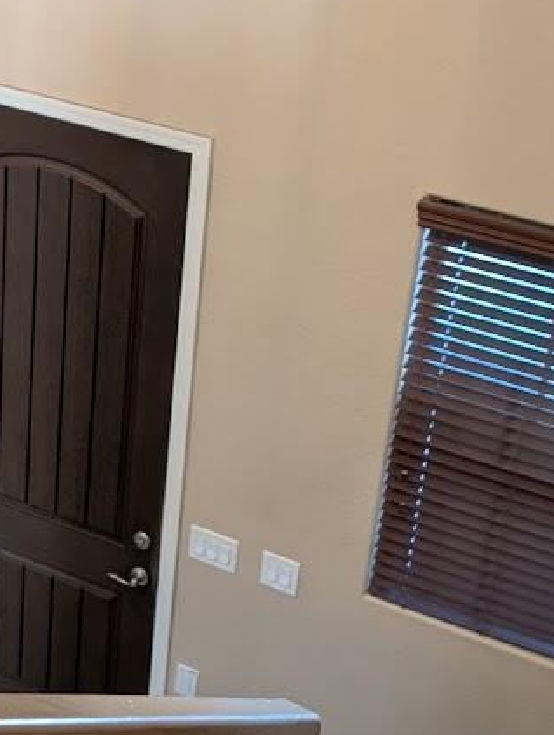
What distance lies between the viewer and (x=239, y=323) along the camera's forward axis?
4100 mm

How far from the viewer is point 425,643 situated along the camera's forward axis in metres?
4.23

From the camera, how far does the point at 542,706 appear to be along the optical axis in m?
4.12

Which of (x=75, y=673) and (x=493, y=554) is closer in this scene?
(x=493, y=554)

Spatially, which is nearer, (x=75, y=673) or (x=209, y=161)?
(x=209, y=161)

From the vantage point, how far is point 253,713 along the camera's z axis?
2043 millimetres

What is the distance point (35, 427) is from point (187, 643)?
866 mm

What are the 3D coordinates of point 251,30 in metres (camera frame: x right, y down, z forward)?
(-0.07, -0.91, 3.74)

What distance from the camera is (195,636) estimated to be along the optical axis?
4603mm

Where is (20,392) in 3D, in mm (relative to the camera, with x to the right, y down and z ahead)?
(-854, 85, 4614)

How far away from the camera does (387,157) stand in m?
3.71

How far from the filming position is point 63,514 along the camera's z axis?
473 centimetres

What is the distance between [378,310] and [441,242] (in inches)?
10.4

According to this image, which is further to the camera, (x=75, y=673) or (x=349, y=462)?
(x=75, y=673)

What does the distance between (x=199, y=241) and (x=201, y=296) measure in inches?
6.8

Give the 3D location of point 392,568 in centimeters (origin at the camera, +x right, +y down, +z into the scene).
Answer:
(34, 59, 423)

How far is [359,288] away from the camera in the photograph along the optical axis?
387cm

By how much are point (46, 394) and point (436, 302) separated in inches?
56.2

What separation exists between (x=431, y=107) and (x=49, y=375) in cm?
163

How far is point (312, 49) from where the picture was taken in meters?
3.68

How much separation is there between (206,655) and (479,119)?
2025 millimetres
